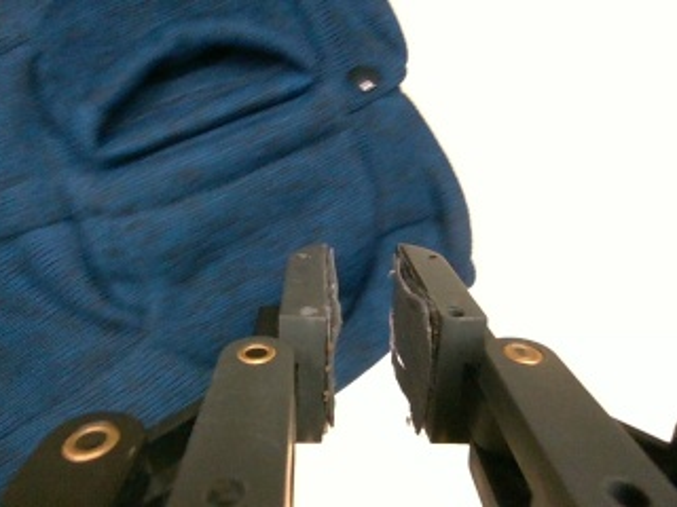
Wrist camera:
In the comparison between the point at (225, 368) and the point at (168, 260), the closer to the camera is the point at (225, 368).
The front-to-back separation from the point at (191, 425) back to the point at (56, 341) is 8 cm.
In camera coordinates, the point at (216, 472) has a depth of 5 cm.
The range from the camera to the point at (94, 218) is 16 cm.
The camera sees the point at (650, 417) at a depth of 20 cm.
